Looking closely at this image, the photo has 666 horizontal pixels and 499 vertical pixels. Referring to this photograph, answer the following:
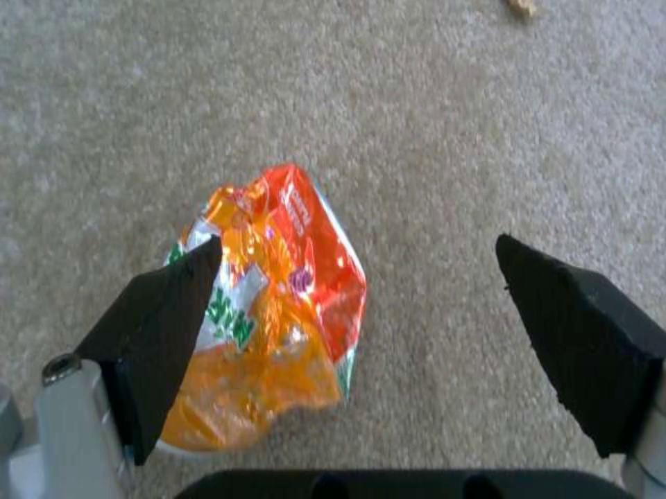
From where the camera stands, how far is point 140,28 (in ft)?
0.68

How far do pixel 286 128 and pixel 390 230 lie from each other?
7.5 cm

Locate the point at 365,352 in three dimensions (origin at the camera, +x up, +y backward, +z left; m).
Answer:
(-0.037, -0.160, -0.015)

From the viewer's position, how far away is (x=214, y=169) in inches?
7.20

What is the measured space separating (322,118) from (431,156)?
67 mm

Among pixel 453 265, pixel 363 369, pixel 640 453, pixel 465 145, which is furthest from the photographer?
pixel 465 145

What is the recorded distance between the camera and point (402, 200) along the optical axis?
189mm

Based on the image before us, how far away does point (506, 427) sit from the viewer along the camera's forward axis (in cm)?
15.6

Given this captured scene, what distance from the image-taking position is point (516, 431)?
0.511 ft

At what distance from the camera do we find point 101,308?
0.507 ft

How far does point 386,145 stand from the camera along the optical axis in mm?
199

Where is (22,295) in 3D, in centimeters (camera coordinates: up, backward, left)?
(-1.6, -15.1, 14.2)

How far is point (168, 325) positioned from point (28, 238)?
0.14 metres

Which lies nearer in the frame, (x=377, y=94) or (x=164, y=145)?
(x=164, y=145)

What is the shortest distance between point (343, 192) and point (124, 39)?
6.02 inches

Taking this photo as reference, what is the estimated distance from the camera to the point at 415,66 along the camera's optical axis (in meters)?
0.22

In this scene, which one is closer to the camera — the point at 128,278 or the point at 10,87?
the point at 128,278
